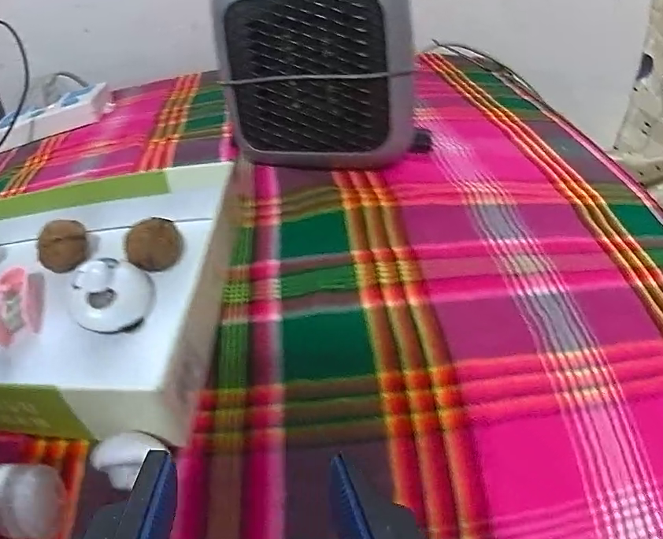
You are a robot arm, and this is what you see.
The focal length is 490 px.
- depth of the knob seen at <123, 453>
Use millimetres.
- Approx. 133 millimetres.
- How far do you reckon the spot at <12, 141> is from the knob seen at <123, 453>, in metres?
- Approx. 0.45 metres.
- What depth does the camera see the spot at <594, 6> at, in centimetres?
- Approx. 51 centimetres.
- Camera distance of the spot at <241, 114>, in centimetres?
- Approx. 29 centimetres.
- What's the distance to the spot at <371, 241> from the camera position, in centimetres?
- Approx. 25 centimetres.
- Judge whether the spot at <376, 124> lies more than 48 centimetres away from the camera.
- Nope.
